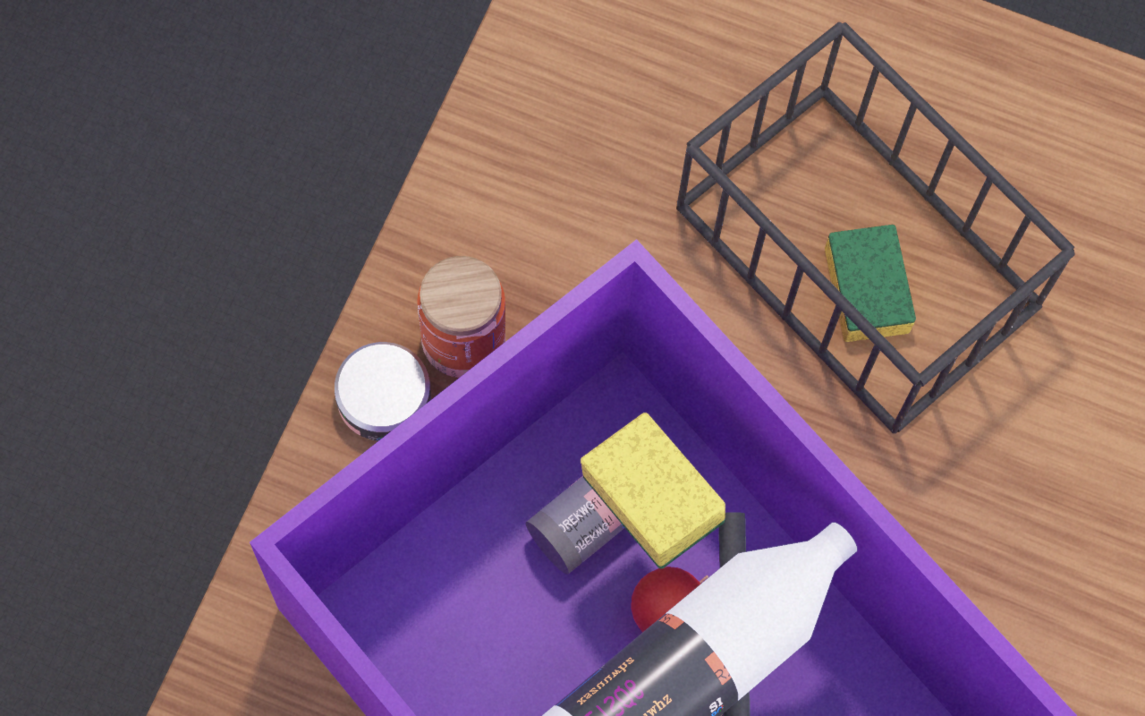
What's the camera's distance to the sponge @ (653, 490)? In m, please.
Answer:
1.76 m
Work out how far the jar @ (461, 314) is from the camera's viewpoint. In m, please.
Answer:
1.89 m
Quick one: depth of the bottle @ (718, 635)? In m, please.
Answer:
1.68 m
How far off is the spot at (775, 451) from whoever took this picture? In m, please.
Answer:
1.82 m
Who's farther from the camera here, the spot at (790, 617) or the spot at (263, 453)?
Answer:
The spot at (263, 453)
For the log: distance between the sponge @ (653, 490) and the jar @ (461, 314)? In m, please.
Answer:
0.25 m
